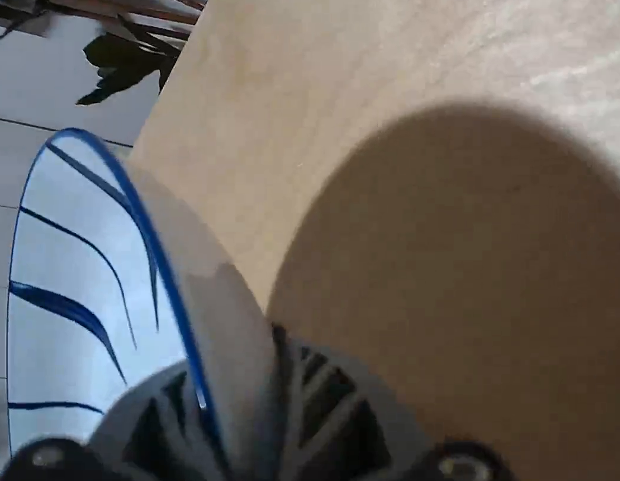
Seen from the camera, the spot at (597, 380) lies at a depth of 119 millimeters.
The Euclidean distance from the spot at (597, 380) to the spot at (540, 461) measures 23 millimeters.
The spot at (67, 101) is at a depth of 2277 millimeters.
